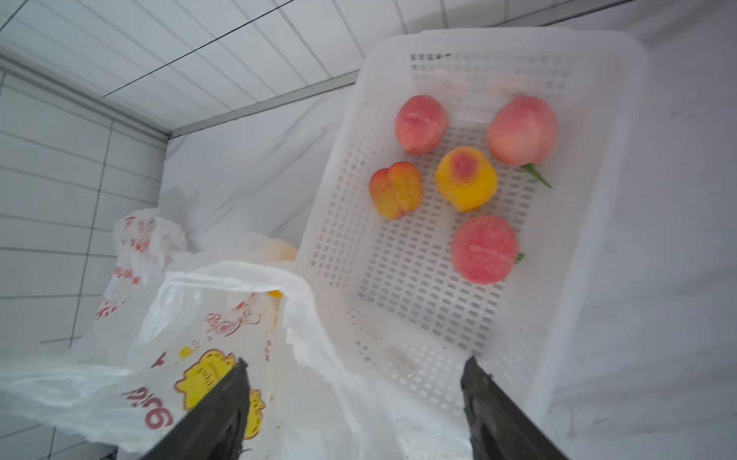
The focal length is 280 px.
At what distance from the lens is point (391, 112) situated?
385 millimetres

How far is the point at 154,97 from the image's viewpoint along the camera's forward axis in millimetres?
563

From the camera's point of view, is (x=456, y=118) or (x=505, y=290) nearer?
(x=505, y=290)

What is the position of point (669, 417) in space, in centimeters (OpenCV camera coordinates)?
(26.9, 15.7, 26.5)

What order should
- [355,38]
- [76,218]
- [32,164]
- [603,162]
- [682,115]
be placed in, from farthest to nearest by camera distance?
1. [76,218]
2. [32,164]
3. [355,38]
4. [682,115]
5. [603,162]

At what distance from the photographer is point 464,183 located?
31.1 centimetres

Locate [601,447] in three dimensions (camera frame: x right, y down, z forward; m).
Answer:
(0.222, 0.194, 0.280)

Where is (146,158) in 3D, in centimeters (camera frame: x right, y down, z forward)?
(-56.9, -17.0, 67.4)

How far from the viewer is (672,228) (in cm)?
28.5

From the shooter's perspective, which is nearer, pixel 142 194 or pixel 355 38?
pixel 355 38

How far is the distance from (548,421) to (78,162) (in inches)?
35.54

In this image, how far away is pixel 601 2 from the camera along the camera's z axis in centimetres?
34.2

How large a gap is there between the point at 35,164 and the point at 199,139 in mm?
287

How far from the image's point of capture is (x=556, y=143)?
29.5cm

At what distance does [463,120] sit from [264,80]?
1.223ft

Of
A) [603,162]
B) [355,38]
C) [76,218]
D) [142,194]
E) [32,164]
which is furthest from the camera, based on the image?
[142,194]

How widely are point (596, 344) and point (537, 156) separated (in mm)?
187

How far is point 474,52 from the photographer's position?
297mm

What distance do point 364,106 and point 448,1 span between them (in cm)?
17.0

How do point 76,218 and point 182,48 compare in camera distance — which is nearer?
point 182,48

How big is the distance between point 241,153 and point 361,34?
324 mm

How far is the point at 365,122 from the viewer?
0.357 metres

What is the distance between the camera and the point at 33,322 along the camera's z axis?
49.0 centimetres
